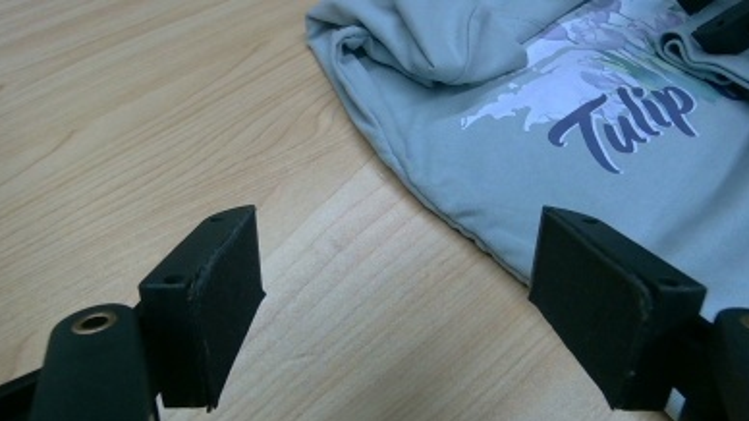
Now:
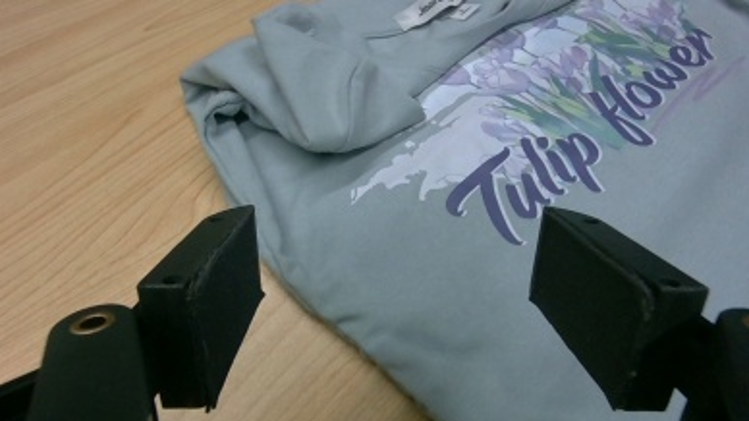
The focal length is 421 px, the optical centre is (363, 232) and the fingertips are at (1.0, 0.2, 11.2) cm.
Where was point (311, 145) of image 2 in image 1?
[435, 71]
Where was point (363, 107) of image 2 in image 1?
[478, 45]
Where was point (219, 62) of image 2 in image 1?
[348, 1]
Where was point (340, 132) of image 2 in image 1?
[459, 63]
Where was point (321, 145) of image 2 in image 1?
[443, 73]
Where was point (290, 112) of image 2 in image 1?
[415, 43]
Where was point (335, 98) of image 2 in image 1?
[455, 35]
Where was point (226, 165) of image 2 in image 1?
[355, 84]
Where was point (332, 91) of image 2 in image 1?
[452, 29]
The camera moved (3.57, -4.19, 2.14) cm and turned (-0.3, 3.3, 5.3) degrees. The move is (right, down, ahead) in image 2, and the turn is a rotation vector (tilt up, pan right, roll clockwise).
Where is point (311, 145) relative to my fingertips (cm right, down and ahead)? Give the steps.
In image 1: (435, 71)
Lens distortion: small
With the camera's turn undone = (435, 71) rotated by (0.3, -3.3, -5.3) degrees = (395, 65)
Parallax in x = 395 - 311 = 84 px
Pixels from centre = 395 - 363 = 32 px
Depth = (focal length * move right - pixels from centre * move ahead) / parallax = (421 * 3.57 - 32 * 2.14) / 84 = (1502.97 - 68.48) / 84 = 1434.49 / 84 = 17.1 cm
Right of the camera = (x - centre x) * depth / focal length = (311 - 363) * 17.1 / 421 = -2.1 cm
Down from the camera = (y - centre y) * depth / focal length = (145 - 232) * 17.1 / 421 = -3.5 cm
From the fingertips = (right, down, depth) - fingertips = (-2.1, -3.5, 17.1) - (1.0, 0.2, 11.2) = (-3.1, -3.7, 5.9) cm
Would closing now pinch that exact spot? no
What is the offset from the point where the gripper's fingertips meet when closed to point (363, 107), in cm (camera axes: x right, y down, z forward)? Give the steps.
In image 1: (478, 45)
Lens distortion: small
With the camera's turn undone = (478, 45) rotated by (0.3, -3.3, -5.3) degrees = (435, 36)
Parallax in x = 435 - 363 = 72 px
Pixels from centre = 435 - 363 = 72 px
Depth = (focal length * move right - pixels from centre * move ahead) / parallax = (421 * 3.57 - 72 * 2.14) / 72 = (1502.97 - 154.08) / 72 = 1348.89 / 72 = 18.7 cm
Right of the camera = (x - centre x) * depth / focal length = (363 - 363) * 18.7 / 421 = 0.0 cm
Down from the camera = (y - centre y) * depth / focal length = (107 - 232) * 18.7 / 421 = -5.6 cm
From the fingertips = (right, down, depth) - fingertips = (0.0, -5.6, 18.7) - (1.0, 0.2, 11.2) = (-1.0, -5.8, 7.5) cm
Would closing now pinch that exact spot? no
